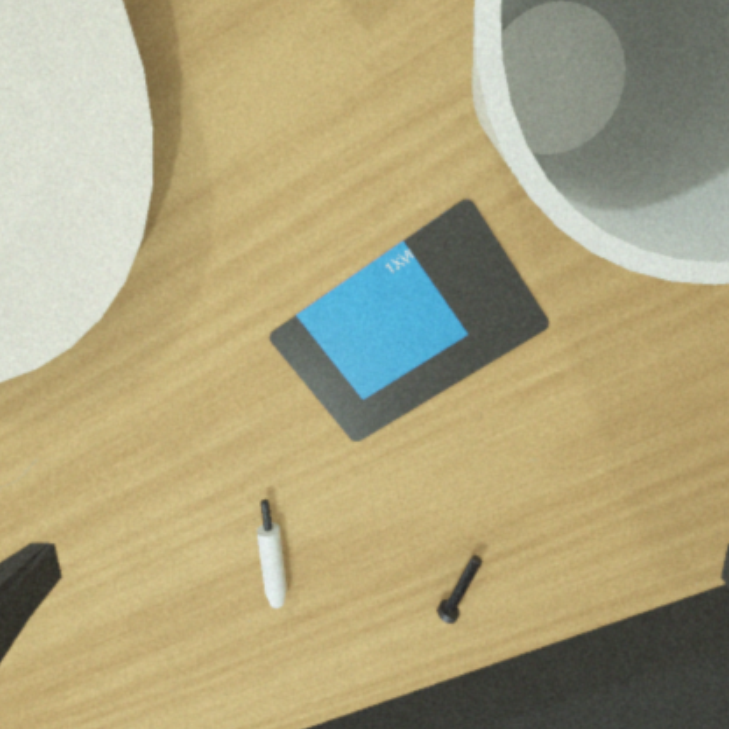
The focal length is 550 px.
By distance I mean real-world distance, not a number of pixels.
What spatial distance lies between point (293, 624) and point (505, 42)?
0.244m

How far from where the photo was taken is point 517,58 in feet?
0.498

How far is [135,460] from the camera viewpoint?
0.738 feet

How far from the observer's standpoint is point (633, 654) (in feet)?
1.357

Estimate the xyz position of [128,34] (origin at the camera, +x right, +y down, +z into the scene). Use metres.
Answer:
(-0.065, -0.091, 0.149)

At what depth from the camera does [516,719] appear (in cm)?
42.3

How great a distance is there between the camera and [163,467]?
8.86 inches

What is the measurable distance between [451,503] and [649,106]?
6.08 inches

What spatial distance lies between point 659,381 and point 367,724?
43.9cm

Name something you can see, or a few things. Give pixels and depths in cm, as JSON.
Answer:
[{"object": "bolt", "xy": [458, 593], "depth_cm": 22.9}, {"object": "plug", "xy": [272, 558], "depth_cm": 22.8}, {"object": "card", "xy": [410, 323], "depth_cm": 19.1}, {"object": "cup", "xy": [689, 49], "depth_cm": 12.0}]

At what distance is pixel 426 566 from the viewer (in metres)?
0.234

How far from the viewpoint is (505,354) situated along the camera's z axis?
0.633 feet

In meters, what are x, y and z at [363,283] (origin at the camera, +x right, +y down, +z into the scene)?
(0.000, -0.028, 0.186)

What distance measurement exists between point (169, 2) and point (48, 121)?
5.3 cm

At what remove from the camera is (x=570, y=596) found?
23.4cm
